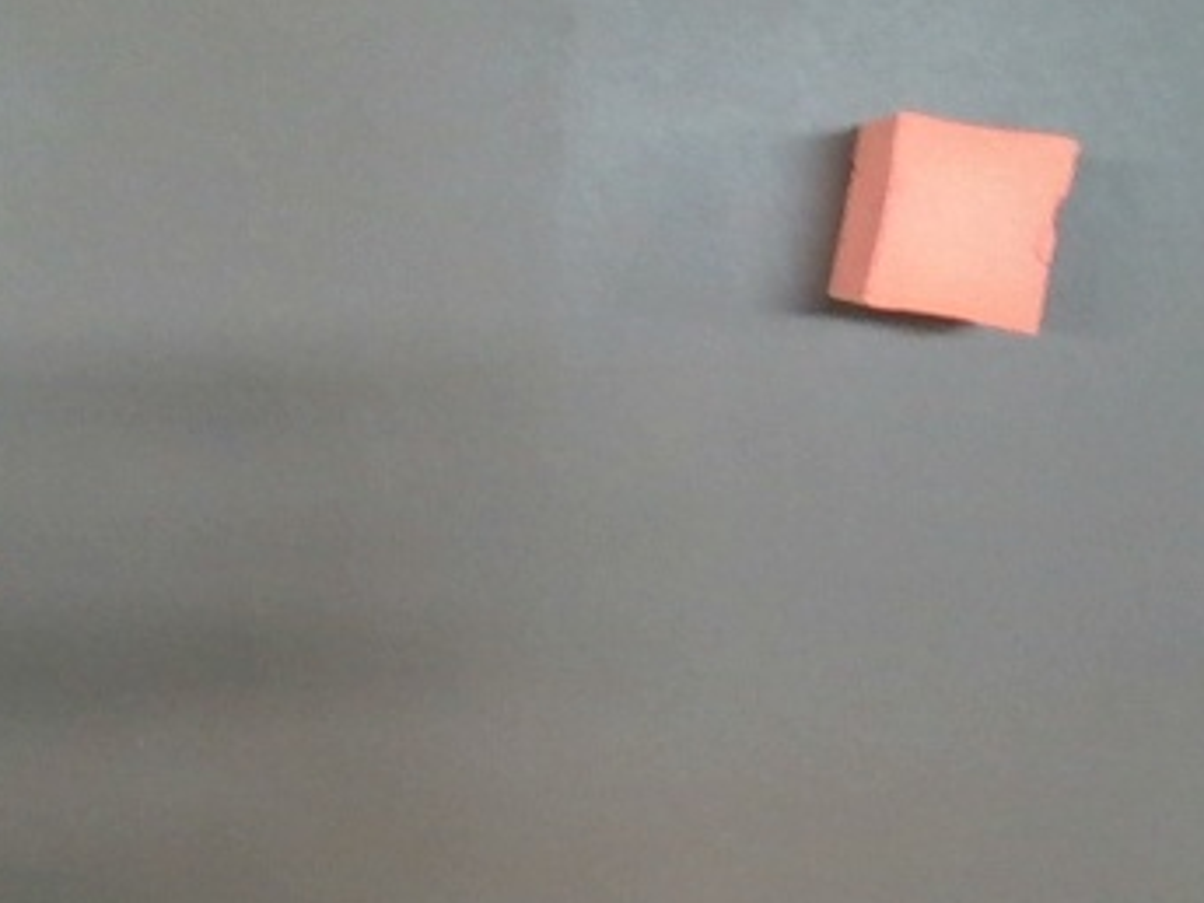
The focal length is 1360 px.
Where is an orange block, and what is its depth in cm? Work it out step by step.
Position in the image: (950, 201)
Endpoints: (847, 202), (1054, 236)
Span in pixels = sqrt((1054 - 847)**2 + (236 - 202)**2) = 210 px
Real span ~ 7.0 cm
Distance from the camera = focal length * real span / span in pixels = 1360 * 7.0 / 210 = 45.3 cm
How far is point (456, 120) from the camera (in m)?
0.485
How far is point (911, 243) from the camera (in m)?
0.452
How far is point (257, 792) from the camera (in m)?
0.557
